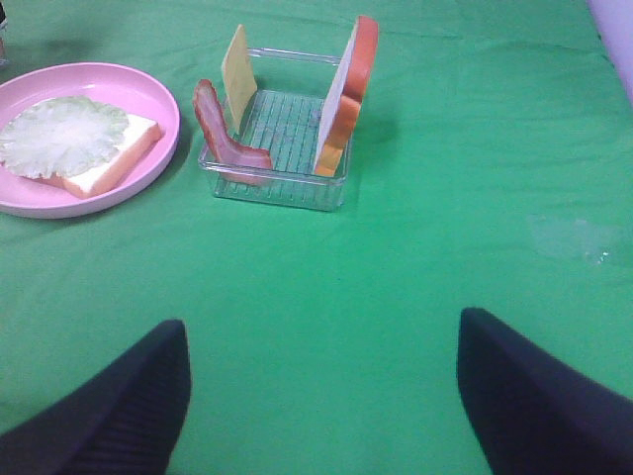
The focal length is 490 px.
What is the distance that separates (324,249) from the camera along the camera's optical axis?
1.432ft

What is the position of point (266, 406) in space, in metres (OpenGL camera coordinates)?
(-0.035, -0.130, -0.347)

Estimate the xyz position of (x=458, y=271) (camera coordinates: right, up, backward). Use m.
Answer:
(0.123, -0.045, -0.429)

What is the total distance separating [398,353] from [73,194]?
31.6 cm

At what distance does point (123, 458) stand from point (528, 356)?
0.241 feet

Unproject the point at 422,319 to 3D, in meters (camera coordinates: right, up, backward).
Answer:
(0.085, -0.079, -0.397)

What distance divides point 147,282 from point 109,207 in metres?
0.09

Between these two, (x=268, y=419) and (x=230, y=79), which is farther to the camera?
(x=230, y=79)

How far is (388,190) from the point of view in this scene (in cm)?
48.7

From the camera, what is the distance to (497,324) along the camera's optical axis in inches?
4.25

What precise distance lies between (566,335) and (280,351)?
226 millimetres

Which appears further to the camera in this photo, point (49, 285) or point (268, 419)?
point (49, 285)

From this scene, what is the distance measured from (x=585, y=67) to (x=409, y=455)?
0.55m

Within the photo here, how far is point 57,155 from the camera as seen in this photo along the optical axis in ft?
1.49

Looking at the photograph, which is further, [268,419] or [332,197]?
[332,197]

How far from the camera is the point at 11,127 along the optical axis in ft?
1.58

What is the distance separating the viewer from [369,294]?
0.41m

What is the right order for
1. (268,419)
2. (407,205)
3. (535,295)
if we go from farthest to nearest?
(407,205) > (535,295) > (268,419)

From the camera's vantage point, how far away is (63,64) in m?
0.58

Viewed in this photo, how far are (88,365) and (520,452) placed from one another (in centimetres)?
34.1

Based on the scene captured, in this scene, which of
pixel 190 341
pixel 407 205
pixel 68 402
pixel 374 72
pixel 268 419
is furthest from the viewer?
pixel 374 72

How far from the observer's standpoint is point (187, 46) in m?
0.63

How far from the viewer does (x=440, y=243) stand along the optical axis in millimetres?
448
